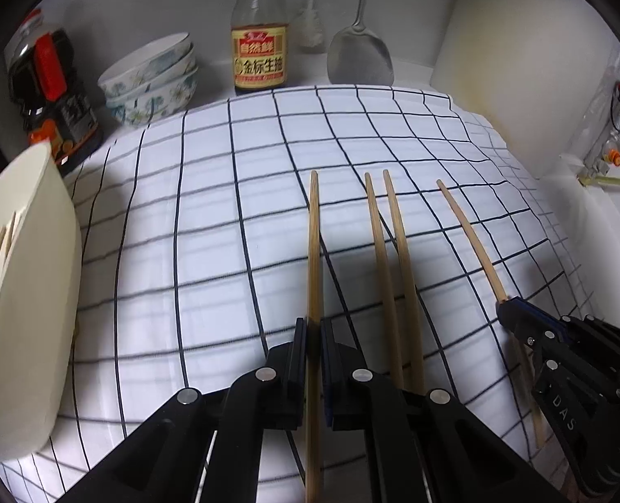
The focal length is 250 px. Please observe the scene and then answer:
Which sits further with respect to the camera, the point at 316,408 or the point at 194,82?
the point at 194,82

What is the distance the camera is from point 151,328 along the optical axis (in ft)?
0.394

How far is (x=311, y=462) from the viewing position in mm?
90

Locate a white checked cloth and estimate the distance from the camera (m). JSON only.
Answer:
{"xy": [189, 256], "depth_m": 0.147}

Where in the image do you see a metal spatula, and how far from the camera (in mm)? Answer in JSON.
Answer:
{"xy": [360, 58], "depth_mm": 236}

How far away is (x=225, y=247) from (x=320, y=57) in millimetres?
327

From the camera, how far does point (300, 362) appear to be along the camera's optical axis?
8.2cm

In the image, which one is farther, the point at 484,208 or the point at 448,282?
the point at 484,208

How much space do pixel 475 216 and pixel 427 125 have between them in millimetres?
135

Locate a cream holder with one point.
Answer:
(30, 296)

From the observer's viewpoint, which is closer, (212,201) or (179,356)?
(179,356)

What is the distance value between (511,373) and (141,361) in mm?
233

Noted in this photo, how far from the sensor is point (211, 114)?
8.28 inches

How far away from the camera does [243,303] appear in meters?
0.134

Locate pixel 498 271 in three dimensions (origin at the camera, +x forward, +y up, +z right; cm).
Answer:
(15.5, -1.3, 14.6)

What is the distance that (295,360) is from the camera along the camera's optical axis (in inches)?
3.22

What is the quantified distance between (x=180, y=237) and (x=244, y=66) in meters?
0.206

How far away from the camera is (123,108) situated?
17.6 cm

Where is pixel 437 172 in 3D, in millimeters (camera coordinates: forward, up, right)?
(206, 75, 119)

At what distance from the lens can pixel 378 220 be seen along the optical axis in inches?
6.66
